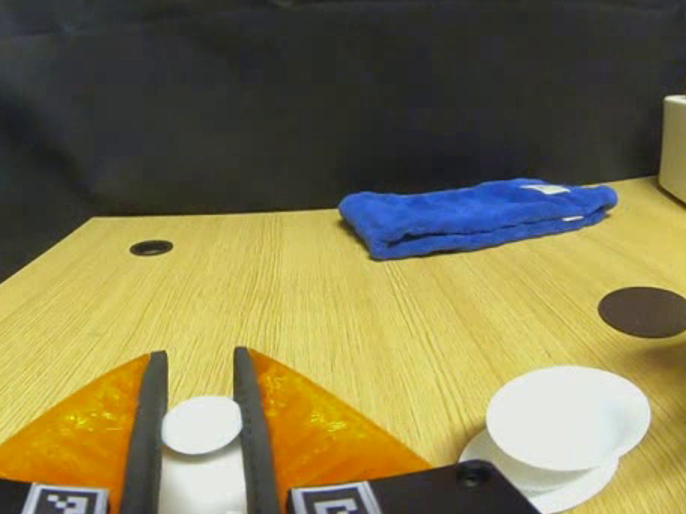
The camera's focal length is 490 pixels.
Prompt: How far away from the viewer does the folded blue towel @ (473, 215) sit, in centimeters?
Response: It's roughly 59.2 centimeters from the lens.

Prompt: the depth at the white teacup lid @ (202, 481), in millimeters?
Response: Roughly 100 millimeters.

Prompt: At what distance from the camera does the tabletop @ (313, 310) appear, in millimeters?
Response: It's 457 millimeters away.

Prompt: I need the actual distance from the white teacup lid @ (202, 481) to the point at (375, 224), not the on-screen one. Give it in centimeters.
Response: It comes to 50.0 centimeters.

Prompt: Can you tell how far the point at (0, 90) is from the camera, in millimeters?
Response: Around 530 millimeters.

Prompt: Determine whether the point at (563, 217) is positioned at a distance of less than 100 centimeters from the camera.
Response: Yep.

